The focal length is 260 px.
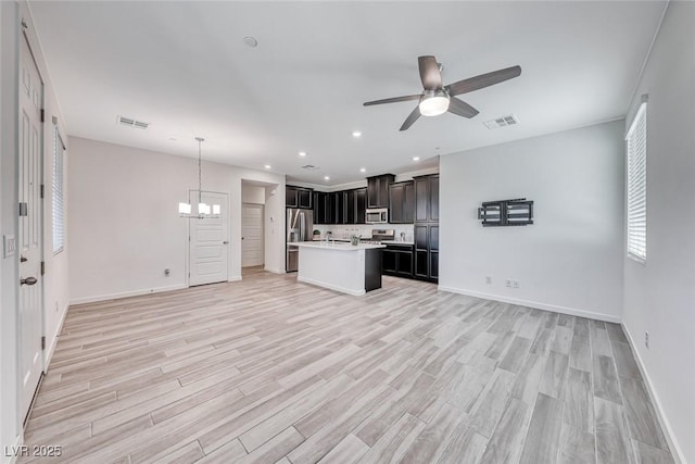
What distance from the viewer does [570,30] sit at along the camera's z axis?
75.5 inches

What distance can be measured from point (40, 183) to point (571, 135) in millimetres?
6220

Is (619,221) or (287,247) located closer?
(619,221)

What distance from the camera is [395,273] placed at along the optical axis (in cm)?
676

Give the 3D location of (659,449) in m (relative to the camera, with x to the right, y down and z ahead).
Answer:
(1.88, 1.31, 1.54)

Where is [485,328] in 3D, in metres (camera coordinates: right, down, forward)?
(1.79, 1.25, 3.30)

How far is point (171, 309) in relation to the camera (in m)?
4.04

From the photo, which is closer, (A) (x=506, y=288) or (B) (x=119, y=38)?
(B) (x=119, y=38)

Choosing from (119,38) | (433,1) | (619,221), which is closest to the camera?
(433,1)

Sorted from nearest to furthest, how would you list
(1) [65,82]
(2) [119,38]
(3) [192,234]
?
(2) [119,38], (1) [65,82], (3) [192,234]

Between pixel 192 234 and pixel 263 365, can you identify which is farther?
pixel 192 234

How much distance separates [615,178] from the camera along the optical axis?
11.4 feet

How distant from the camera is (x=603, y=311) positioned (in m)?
3.56

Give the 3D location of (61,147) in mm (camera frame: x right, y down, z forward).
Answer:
(-3822, -1131, 3412)

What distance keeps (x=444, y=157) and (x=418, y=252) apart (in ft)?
7.61

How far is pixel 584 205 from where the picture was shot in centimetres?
368

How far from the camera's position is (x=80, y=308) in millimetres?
4047

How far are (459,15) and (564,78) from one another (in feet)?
5.06

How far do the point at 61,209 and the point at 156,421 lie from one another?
348cm

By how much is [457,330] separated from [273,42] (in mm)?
3598

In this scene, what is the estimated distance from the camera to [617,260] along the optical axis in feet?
11.4

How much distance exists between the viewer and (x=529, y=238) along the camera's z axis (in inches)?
164

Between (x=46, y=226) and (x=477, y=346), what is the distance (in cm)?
446
